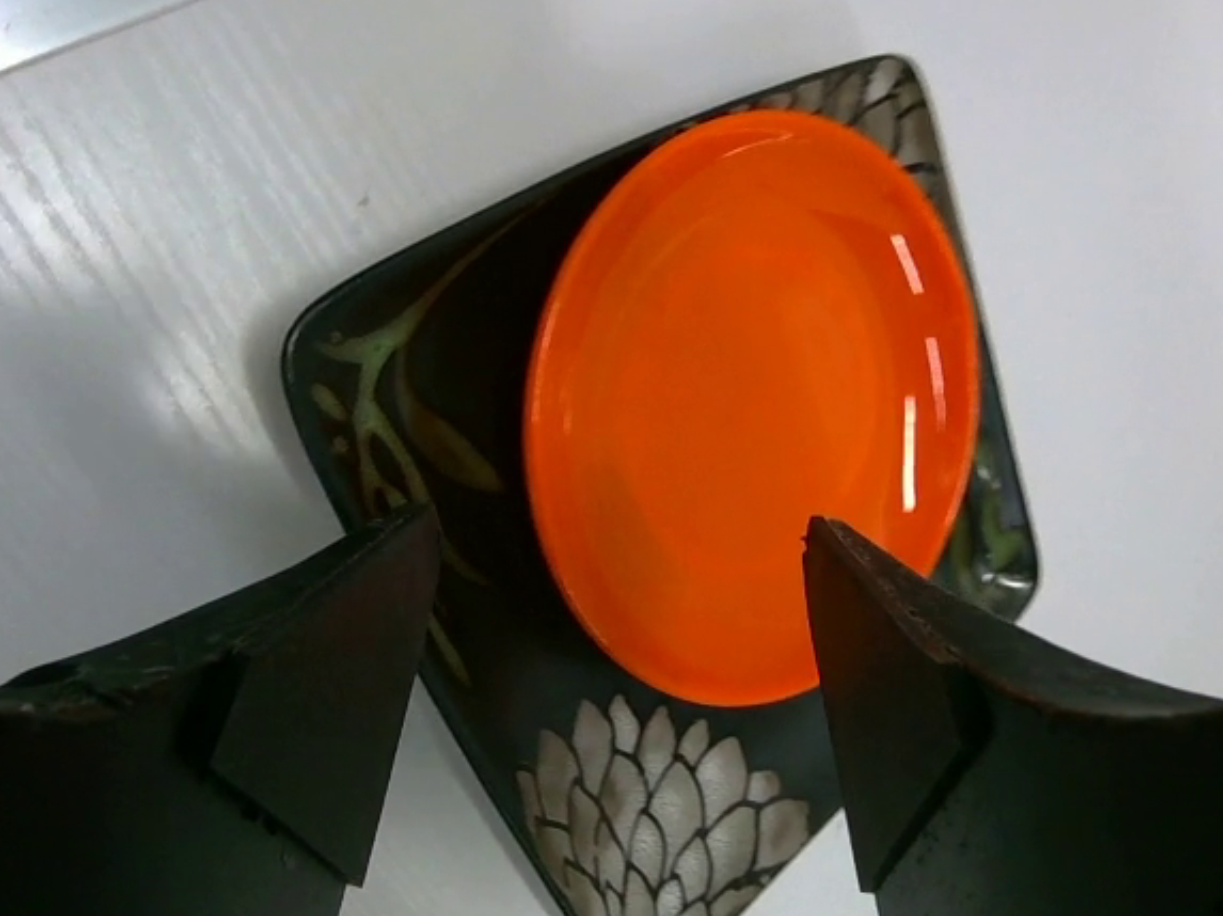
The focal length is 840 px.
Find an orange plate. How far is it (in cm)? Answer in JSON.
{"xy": [756, 361], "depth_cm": 21.9}
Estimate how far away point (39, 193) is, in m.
0.146
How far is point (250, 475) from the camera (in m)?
0.169
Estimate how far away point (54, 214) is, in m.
0.147
